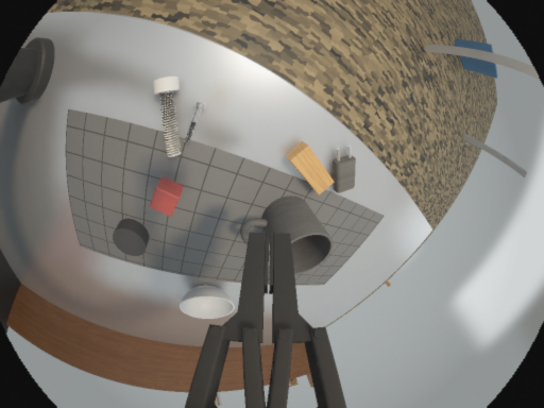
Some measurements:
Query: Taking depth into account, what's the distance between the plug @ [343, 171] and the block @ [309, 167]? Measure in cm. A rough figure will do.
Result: 6 cm
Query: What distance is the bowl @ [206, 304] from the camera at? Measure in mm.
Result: Its depth is about 339 mm.
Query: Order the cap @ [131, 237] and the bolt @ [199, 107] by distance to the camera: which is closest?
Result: The nearer one is the bolt.
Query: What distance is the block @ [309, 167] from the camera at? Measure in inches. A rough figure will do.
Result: The camera is 8 in from the block @ [309, 167].
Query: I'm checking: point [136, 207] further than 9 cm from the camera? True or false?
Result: True
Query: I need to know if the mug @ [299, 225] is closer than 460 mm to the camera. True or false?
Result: True
